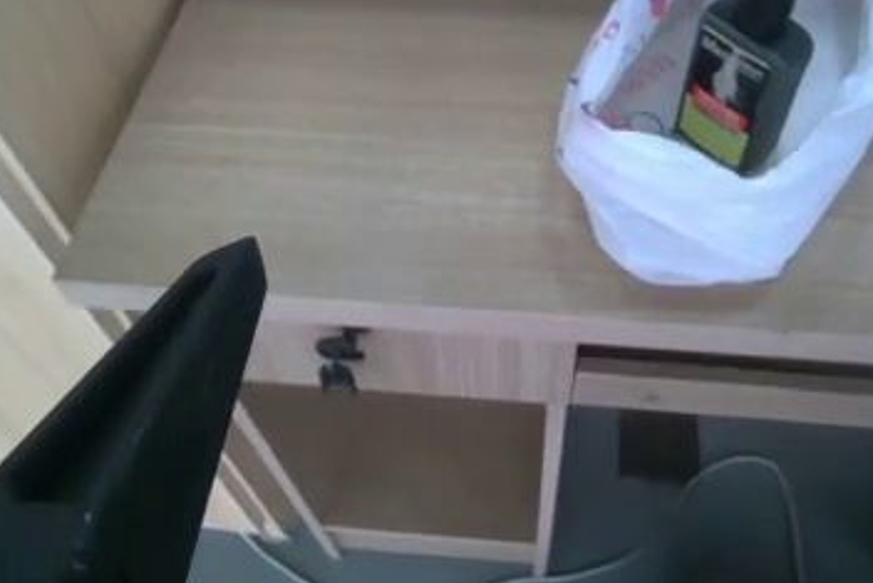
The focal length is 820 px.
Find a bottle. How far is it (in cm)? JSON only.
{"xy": [752, 43], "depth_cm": 45.6}
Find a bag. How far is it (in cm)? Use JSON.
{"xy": [695, 226], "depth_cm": 43.3}
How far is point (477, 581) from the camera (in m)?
1.06
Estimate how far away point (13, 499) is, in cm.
8.1
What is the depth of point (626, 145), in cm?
41.5
